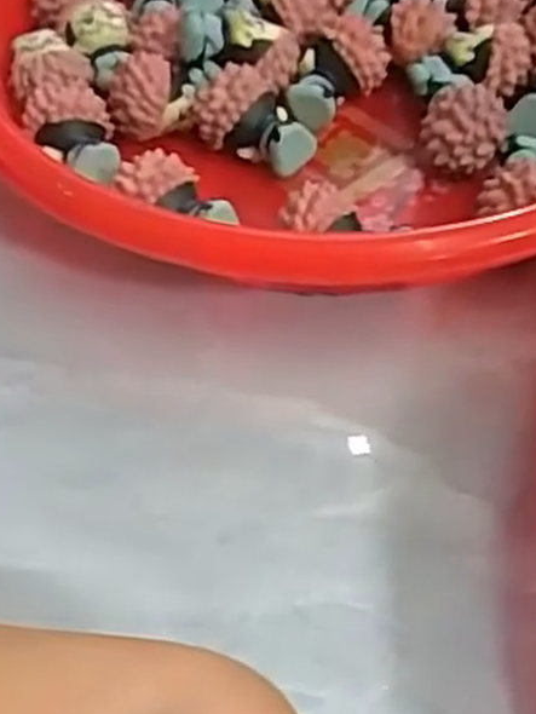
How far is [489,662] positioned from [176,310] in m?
0.10

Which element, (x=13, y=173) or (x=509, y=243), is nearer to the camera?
(x=509, y=243)

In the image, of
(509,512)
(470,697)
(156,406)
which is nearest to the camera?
(470,697)

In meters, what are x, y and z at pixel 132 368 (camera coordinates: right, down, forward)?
(-0.028, 0.003, 0.203)

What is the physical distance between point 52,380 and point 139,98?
0.07 m

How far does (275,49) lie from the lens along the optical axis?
24.2cm

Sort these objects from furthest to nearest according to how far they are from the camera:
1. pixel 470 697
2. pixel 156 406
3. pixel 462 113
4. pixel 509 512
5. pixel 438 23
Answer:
1. pixel 438 23
2. pixel 462 113
3. pixel 156 406
4. pixel 509 512
5. pixel 470 697

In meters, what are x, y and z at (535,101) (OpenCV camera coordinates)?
(0.062, -0.060, 0.226)

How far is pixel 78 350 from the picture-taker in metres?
0.21

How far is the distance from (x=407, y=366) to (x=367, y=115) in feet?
0.27

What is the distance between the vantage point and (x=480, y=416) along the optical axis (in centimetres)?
18.7

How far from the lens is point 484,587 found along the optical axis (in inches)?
6.44

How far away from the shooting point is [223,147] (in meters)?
0.24

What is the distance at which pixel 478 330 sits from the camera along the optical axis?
0.20 meters

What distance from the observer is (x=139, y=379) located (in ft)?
0.66

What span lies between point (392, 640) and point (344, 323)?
75mm

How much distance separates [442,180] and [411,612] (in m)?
0.11

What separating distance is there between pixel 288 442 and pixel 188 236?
1.73 inches

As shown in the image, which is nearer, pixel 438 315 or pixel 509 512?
pixel 509 512

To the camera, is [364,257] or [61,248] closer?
[364,257]

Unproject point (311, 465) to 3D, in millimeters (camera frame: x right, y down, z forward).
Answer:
(8, 21, 183)

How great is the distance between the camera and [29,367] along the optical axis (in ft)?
0.67

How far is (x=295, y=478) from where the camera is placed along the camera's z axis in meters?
0.18
